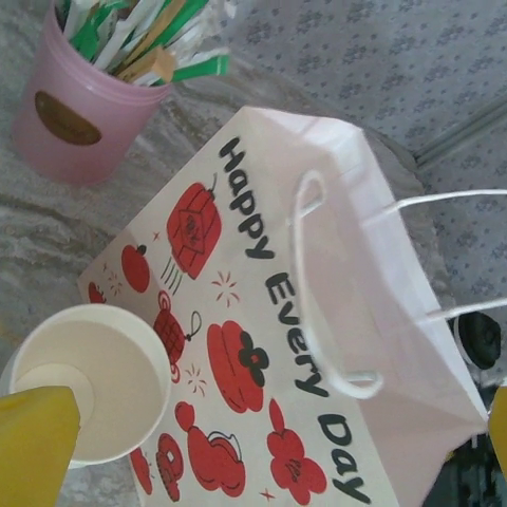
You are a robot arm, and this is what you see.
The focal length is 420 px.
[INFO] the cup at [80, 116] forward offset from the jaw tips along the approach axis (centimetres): 28
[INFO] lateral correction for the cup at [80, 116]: left
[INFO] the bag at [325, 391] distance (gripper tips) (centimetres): 11
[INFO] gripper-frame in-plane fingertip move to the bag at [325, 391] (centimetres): right: 2, down: 7
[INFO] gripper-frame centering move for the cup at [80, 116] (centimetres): left: 17, up: 3
